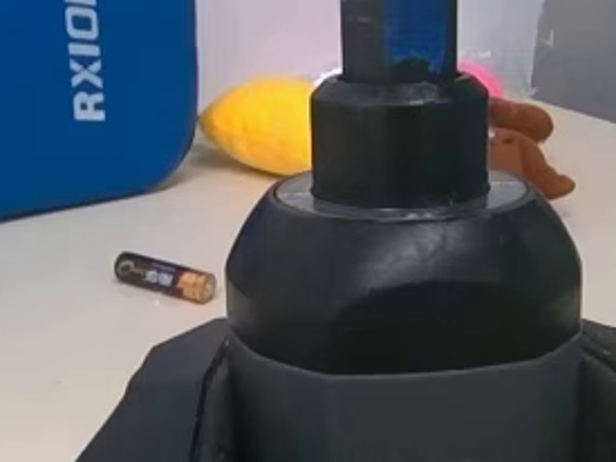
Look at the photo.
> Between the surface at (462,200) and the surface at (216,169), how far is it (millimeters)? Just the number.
482
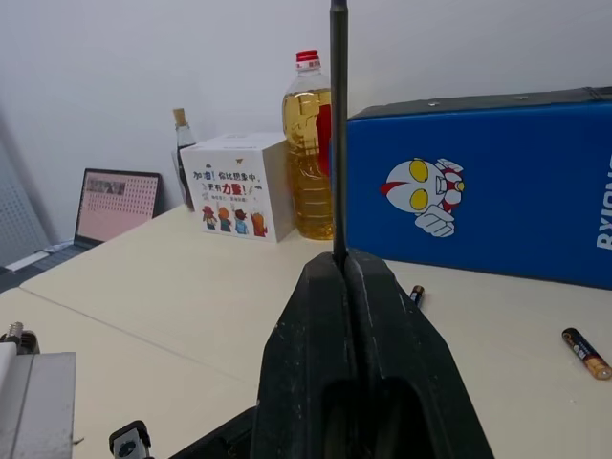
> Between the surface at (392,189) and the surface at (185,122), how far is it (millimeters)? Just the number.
451
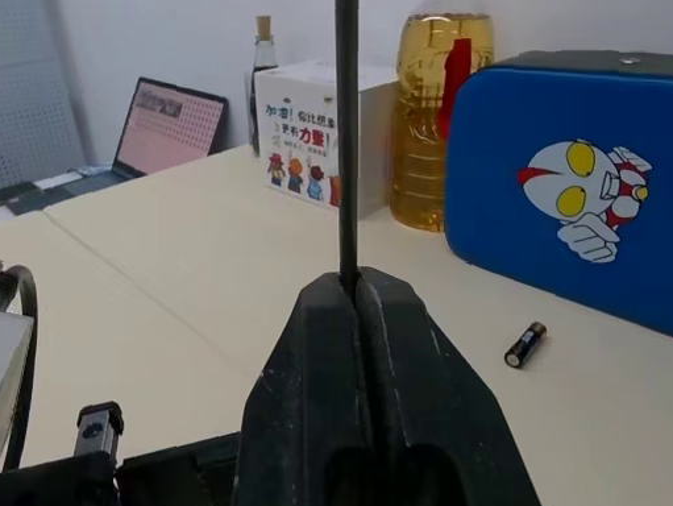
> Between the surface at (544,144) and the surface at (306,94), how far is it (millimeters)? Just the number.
269
